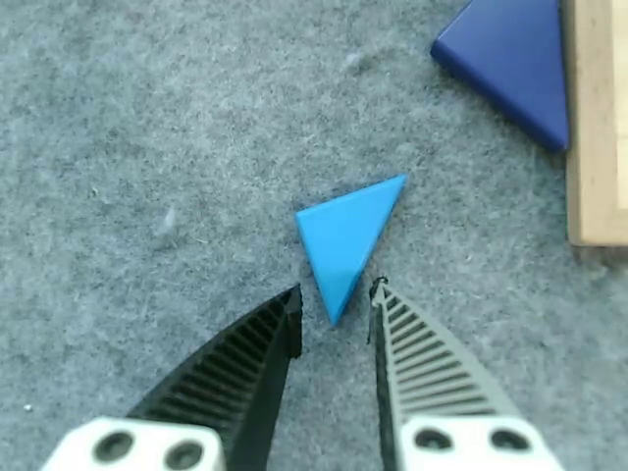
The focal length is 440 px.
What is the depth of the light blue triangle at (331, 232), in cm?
13.1
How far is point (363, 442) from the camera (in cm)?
13.0
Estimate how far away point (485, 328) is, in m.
0.128
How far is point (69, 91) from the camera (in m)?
0.153
